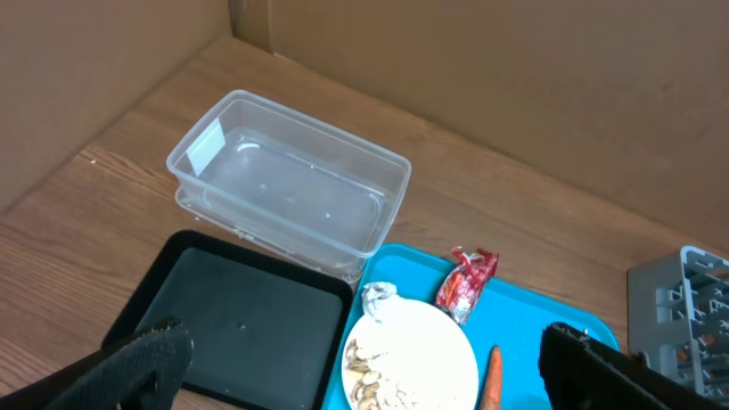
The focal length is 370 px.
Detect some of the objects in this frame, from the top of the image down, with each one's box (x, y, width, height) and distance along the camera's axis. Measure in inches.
- clear plastic container: [166, 91, 245, 191]; 24.8 in
- black tray: [103, 231, 250, 179]; 19.7 in
- blue tray: [322, 244, 297, 166]; 22.7 in
- gray plastic basket: [628, 246, 101, 159]; 21.4 in
- red candy wrapper: [436, 247, 63, 78]; 22.0 in
- crumpled white plastic: [362, 281, 40, 42]; 19.9 in
- white plate: [342, 300, 138, 110]; 20.9 in

